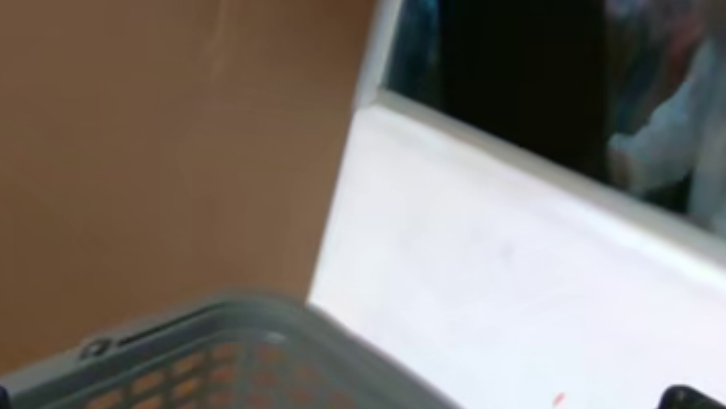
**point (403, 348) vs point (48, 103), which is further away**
point (403, 348)

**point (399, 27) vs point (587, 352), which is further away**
point (399, 27)

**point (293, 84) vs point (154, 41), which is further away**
point (293, 84)

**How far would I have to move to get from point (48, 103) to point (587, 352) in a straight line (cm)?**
55.1

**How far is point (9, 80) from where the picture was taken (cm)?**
47.9

